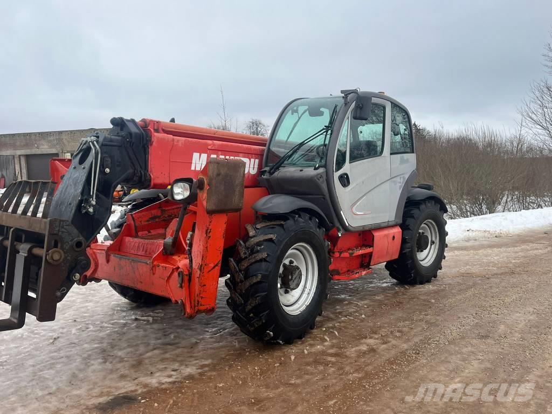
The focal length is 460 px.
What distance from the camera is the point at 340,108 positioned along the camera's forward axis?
4.97 m

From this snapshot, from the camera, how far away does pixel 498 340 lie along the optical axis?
13.8ft

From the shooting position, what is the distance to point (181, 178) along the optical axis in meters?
3.97

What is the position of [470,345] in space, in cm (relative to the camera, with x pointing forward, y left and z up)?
(412, -174, -124)

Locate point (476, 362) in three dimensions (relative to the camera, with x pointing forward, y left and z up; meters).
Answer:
(3.75, -1.63, -1.27)

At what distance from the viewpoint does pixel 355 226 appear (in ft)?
16.8

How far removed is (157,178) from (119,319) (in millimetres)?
1882

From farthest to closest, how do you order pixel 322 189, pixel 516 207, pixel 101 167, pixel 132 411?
1. pixel 516 207
2. pixel 322 189
3. pixel 101 167
4. pixel 132 411

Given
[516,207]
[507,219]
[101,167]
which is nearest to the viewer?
[101,167]

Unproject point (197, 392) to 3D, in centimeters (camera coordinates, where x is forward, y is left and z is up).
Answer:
(330, 56, -133)

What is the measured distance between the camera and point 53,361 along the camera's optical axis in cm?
385

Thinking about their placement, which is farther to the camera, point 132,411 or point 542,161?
point 542,161

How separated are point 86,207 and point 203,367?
5.15 ft

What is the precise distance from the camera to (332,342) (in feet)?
13.9

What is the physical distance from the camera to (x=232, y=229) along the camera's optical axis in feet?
14.7

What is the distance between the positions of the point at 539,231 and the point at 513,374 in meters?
9.12

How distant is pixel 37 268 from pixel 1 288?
1.52 ft

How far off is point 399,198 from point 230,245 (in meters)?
2.46

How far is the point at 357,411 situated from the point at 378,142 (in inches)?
131

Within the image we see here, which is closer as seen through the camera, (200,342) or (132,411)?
(132,411)

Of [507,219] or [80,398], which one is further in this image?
[507,219]

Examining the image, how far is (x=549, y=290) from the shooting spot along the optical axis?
5863 mm

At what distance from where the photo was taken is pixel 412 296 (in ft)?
18.9
